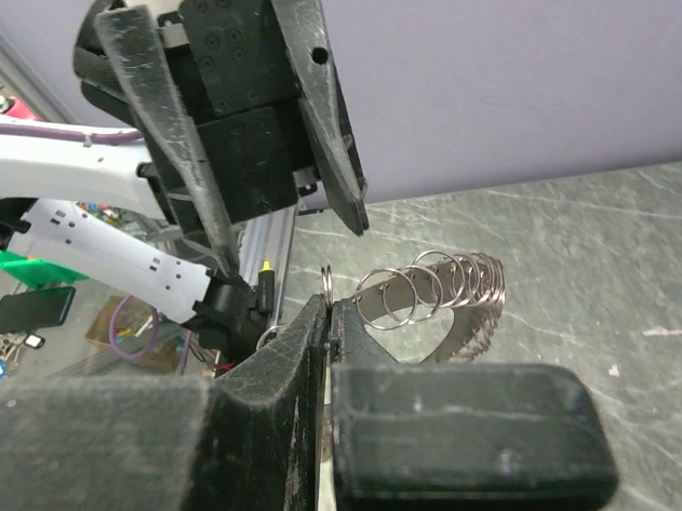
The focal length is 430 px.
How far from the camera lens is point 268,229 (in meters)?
0.78

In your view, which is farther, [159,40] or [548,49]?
[548,49]

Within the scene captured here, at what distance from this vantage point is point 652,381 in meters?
0.48

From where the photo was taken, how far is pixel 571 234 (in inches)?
24.32

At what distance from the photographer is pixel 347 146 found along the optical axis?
0.21m

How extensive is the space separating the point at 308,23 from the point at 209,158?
0.244 ft

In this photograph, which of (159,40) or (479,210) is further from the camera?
(479,210)

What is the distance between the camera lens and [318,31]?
0.18 metres

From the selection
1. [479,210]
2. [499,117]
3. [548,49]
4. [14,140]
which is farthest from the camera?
[479,210]

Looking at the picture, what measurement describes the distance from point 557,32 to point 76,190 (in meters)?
0.58

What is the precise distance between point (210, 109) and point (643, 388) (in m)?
0.54

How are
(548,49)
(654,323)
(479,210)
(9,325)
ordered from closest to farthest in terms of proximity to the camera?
1. (654,323)
2. (548,49)
3. (479,210)
4. (9,325)

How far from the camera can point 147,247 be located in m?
0.49

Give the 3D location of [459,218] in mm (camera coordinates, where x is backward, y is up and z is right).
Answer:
(-686, 60, 193)

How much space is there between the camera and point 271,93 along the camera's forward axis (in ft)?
0.64

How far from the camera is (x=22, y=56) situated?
60.3cm

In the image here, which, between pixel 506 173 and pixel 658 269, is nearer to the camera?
pixel 658 269

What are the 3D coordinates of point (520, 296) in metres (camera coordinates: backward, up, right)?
(-0.580, -0.057, 0.247)

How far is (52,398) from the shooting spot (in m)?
0.03

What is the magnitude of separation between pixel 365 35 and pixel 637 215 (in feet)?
1.53

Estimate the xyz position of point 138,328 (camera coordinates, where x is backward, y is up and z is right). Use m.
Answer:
(-0.705, -0.121, -0.333)

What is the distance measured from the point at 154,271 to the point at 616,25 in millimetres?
640

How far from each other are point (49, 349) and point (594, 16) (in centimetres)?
96.5
